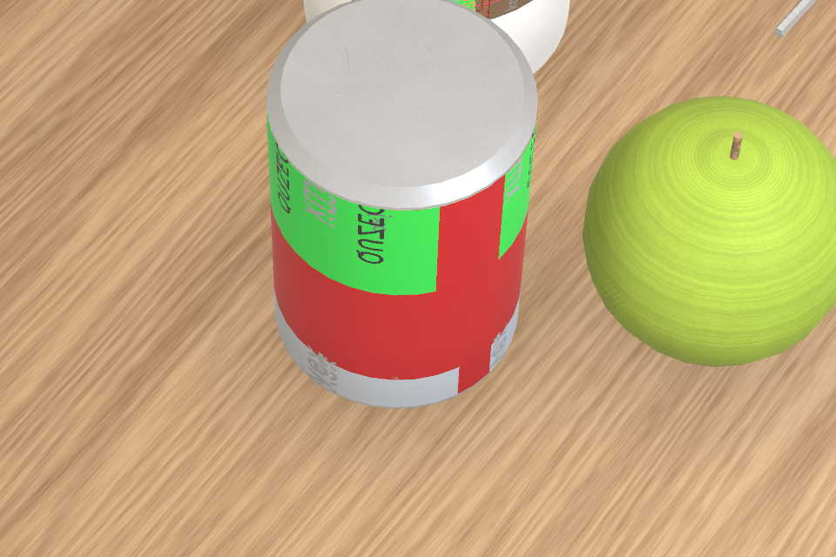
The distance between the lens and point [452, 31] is 72.4 cm.
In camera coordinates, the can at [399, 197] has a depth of 69.5 cm.
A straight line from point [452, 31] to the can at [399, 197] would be 5.7 cm long.
